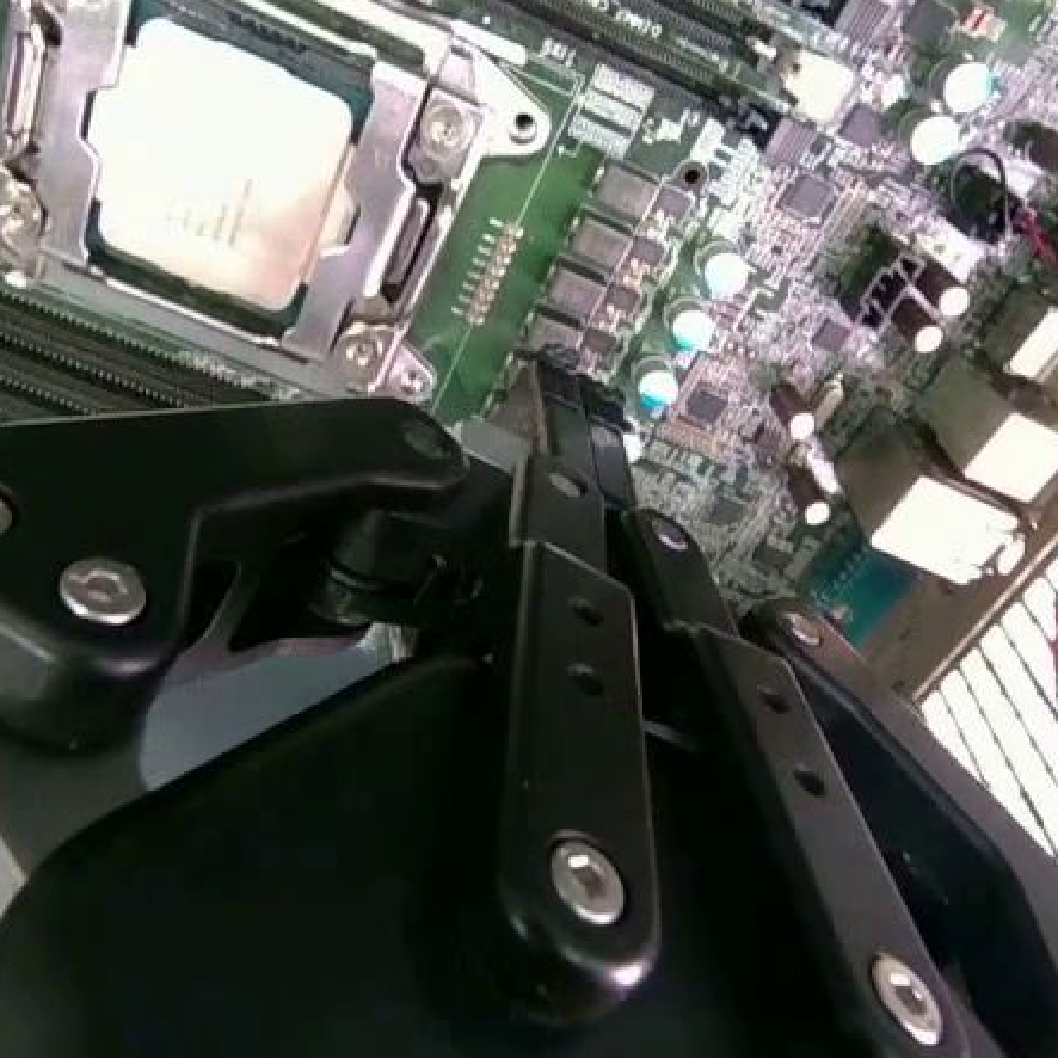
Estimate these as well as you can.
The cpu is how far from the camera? Roughly 16.9 centimetres
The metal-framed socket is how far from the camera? Roughly 16.7 centimetres
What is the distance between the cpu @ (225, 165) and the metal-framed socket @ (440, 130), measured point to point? Roughly 3.9 centimetres
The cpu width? Roughly 4.4 centimetres
